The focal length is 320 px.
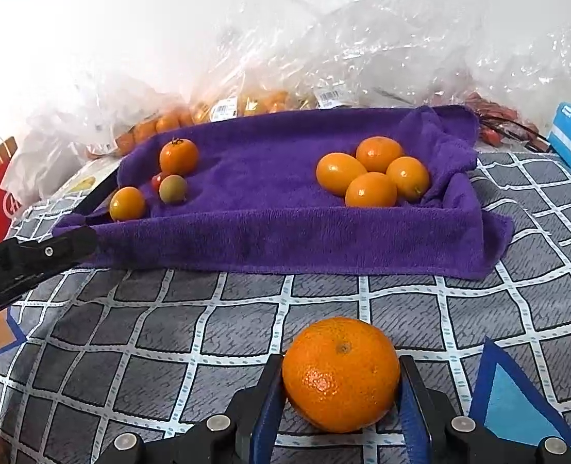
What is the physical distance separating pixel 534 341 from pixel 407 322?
6.5 centimetres

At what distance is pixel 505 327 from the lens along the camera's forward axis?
0.392 ft

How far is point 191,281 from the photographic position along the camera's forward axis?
7.65 inches

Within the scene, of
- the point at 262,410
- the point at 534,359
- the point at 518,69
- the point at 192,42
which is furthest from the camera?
the point at 192,42

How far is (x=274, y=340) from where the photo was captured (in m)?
0.145

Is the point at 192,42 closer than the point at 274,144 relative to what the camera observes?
No

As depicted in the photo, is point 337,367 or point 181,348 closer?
point 337,367

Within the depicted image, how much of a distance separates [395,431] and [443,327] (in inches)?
2.27

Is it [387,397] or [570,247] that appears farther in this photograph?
[570,247]

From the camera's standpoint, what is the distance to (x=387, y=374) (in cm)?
9.0

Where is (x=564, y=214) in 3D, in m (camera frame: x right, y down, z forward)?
(0.206, -0.023, 0.171)

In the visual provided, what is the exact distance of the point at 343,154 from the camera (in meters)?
0.228

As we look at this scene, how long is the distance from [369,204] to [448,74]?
0.778 feet

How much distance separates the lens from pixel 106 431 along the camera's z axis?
11.3 cm

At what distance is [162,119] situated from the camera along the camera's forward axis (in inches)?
18.94

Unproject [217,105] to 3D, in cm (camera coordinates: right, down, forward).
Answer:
(-10.8, -19.3, 45.3)

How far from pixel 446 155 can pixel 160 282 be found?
0.211 metres

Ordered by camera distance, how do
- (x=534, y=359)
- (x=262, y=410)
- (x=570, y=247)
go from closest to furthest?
(x=262, y=410) → (x=534, y=359) → (x=570, y=247)

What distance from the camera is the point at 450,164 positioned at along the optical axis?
18.6cm

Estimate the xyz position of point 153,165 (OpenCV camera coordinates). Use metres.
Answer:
(-0.156, -0.082, 0.348)

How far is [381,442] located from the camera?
0.309ft

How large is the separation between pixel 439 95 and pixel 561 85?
0.202 meters

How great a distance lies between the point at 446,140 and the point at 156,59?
0.536 metres
